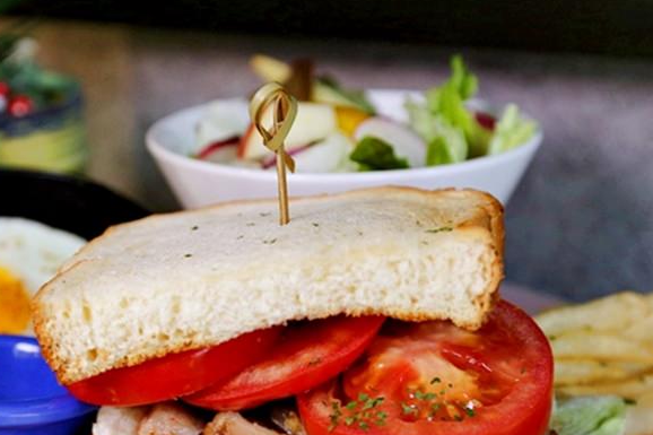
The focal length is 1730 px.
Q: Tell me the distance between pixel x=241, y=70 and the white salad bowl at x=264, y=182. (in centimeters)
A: 21.0 centimeters.
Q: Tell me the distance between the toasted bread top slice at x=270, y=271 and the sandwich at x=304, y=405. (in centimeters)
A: 3.6 centimeters.
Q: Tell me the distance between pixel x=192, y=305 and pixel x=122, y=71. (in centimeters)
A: 38.6 centimeters.
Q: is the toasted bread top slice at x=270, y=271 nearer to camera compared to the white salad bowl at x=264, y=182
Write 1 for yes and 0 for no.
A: 1
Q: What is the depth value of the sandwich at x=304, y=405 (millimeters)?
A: 443 millimeters.
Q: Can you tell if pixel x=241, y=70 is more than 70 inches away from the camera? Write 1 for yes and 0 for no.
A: 0
